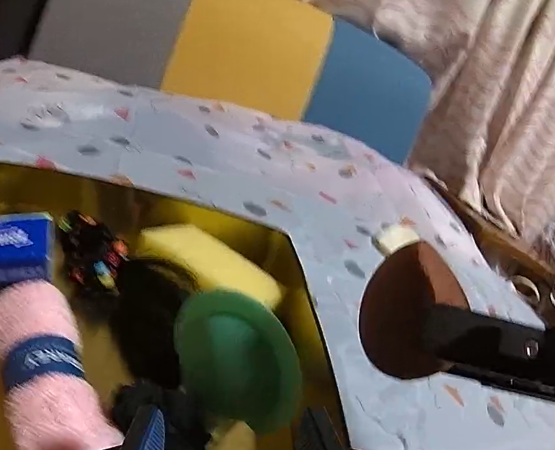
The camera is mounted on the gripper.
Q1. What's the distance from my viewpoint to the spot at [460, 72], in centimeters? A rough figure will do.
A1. About 122 cm from the camera.

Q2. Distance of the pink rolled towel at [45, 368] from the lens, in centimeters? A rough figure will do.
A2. It's 15 cm away.

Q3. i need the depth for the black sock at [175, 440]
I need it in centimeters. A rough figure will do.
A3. Around 15 cm.

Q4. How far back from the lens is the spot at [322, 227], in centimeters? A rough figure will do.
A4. Depth: 55 cm.

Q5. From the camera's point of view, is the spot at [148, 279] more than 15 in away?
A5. no

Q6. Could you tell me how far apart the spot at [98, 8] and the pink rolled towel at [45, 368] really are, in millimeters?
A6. Close to 1023 mm.

